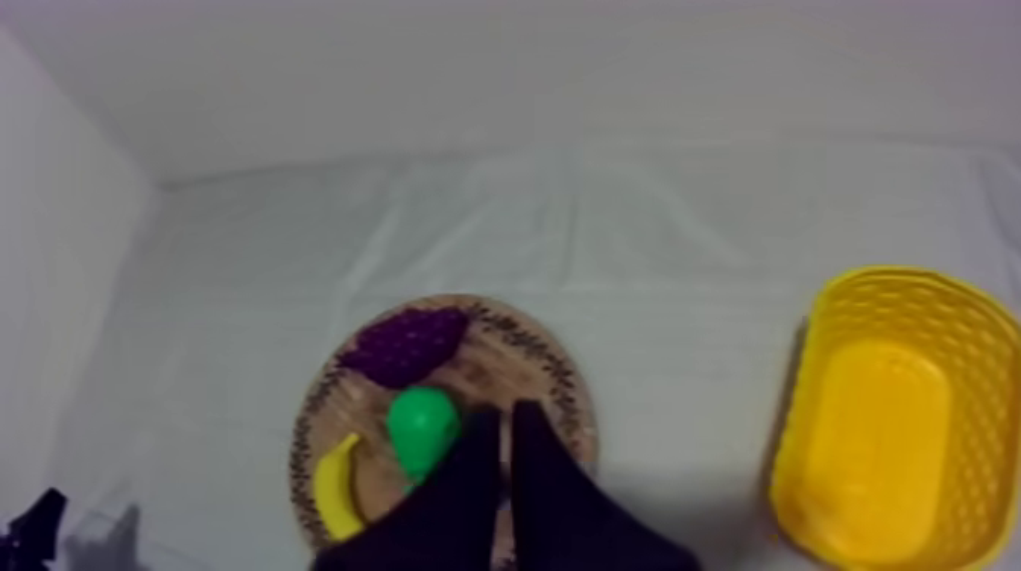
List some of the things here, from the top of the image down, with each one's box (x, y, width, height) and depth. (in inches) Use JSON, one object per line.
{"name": "yellow plastic basket", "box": [770, 267, 251, 304], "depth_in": 15.7}
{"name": "round wooden plate", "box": [289, 295, 308, 276], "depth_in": 21.1}
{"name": "purple toy grapes", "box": [340, 308, 129, 82], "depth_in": 20.7}
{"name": "green toy pear", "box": [387, 387, 73, 97], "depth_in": 18.8}
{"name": "yellow toy banana", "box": [313, 433, 52, 108], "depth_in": 19.8}

